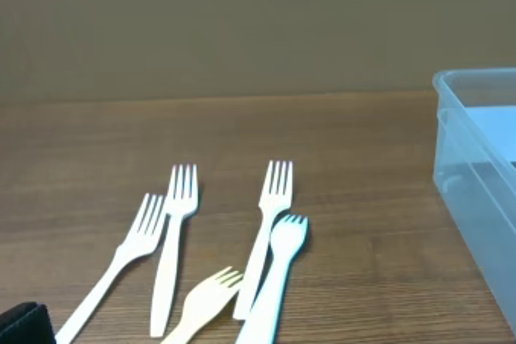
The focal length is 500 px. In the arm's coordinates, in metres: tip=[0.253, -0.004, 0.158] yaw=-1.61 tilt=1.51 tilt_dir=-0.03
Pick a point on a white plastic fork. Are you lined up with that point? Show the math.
White plastic fork: at (139, 247)
Going straight down, the gripper lands: below the picture
Gap right in the picture ≈ -0.118 m
Gap up in the picture ≈ 0.225 m
Picture right, in the arm's axes = (cos(yaw), sin(yaw)) = (cos(-1.61), sin(-1.61)) = (-0.039, -0.999)
Picture up, in the arm's axes = (-sin(yaw), cos(yaw)) = (0.999, -0.039)
Move = gap right × picture right + gap up × picture up = -0.118 × (-0.039, -0.999) + 0.225 × (0.999, -0.039) = (0.229, 0.109) m
Target = tip + move = (0.253, -0.004) + (0.229, 0.109) = (0.482, 0.105) m
Length of the move = √(0.229² + 0.109²) = 0.254 m
Lined up (within 0.02 m)? 0.254 ≥ 0.02, so no
